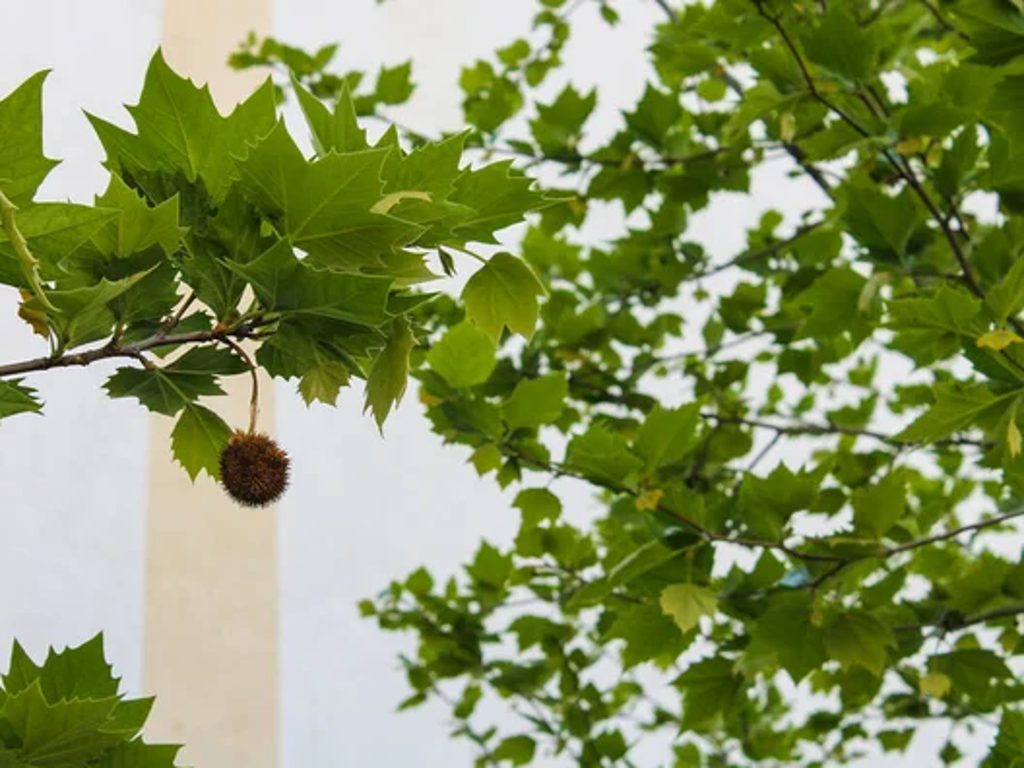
**The brown spiky seed ball at 255,470 — depth in cm? Format: JSON**
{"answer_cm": 69.7}

**i need the depth for pixel 148,307
In cm, please. Format: JSON**
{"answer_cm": 66.2}

**From where this photo was taken, how far away is pixel 297,332 in cm? Format: JSON**
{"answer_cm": 65.8}

**What depth does the camera see pixel 485,204 at in cm? Format: JSON**
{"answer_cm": 67.8}

**How far is pixel 280,163 from me, looking through this camera in cm? Format: JSON**
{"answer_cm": 61.8}

**Distance between the brown spiky seed ball at 255,470 and pixel 280,163 please
In cm, please. Format: JSON**
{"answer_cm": 13.0}

